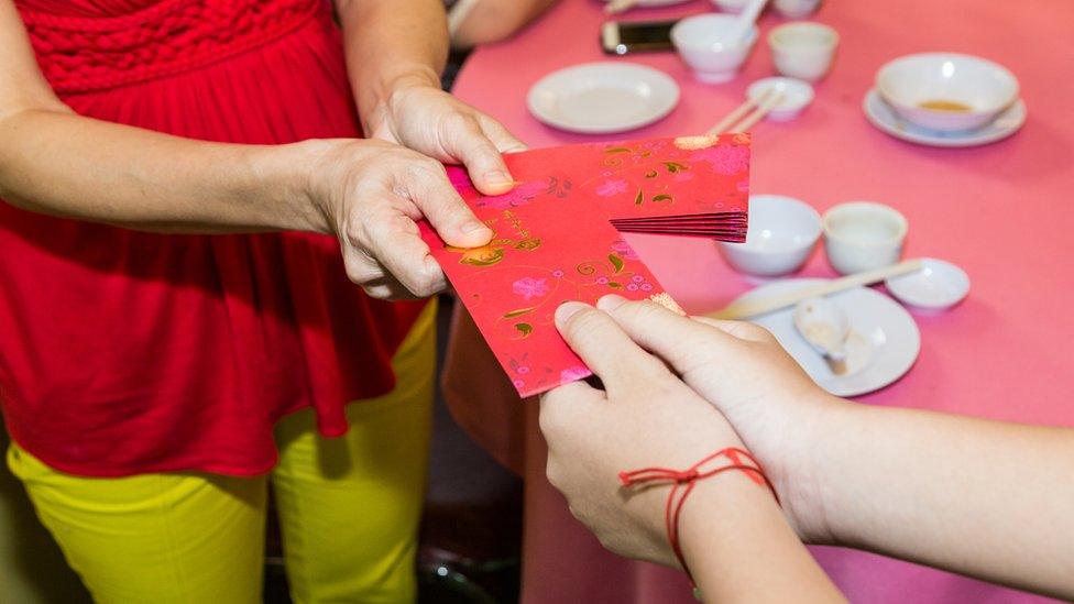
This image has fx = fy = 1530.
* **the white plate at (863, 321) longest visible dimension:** 0.5 feet
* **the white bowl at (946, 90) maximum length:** 0.4 feet
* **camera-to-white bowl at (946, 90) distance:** 4.8 feet
